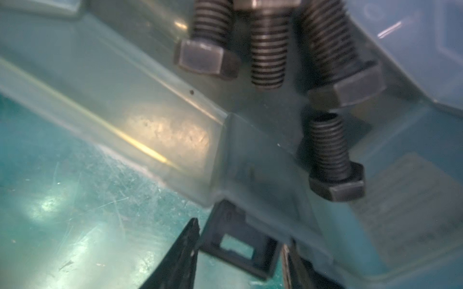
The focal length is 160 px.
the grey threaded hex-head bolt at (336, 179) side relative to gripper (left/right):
right
